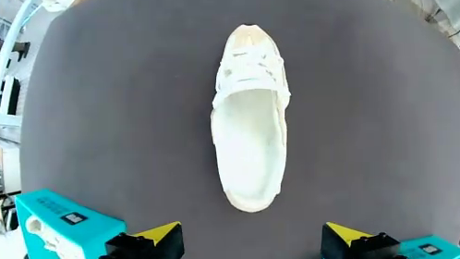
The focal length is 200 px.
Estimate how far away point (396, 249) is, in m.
0.06
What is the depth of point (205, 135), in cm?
32.6
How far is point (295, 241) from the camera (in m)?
0.33
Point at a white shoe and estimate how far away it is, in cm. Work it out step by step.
Location: (260, 66)
Opposite edges: (211, 115), (284, 120)
Size in the image = sqrt((284 - 211)^2 + (120 - 115)^2) = 73 px
Physical size: about 8.4 cm
Depth = focal length * physical size / size in the image = 200 * 8.4 / 73 = 23.0 cm
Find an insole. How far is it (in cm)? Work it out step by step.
Location: (250, 178)
Opposite edges: (217, 147), (281, 141)
Size in the image = sqrt((281 - 217)^2 + (147 - 141)^2) = 64 px
Physical size: about 7.8 cm
Depth = focal length * physical size / size in the image = 200 * 7.8 / 64 = 24.4 cm
